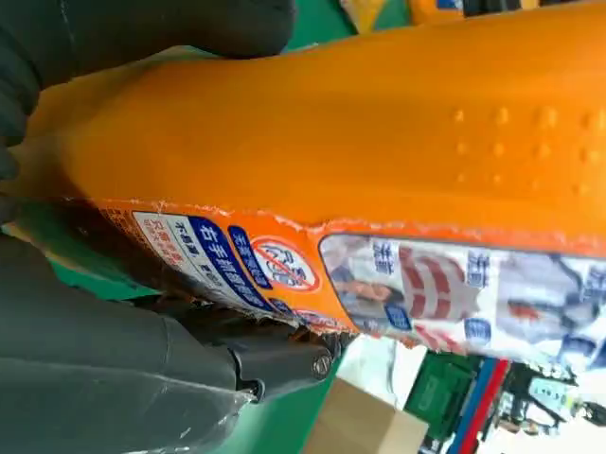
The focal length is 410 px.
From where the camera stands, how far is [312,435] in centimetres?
65.5

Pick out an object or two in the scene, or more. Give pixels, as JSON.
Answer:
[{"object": "bottle", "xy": [425, 133]}]

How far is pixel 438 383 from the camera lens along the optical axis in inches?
80.79

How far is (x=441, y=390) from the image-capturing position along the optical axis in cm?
203.7

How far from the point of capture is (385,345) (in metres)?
0.87

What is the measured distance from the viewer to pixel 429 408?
1.99 metres

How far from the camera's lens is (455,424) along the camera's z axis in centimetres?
200.9
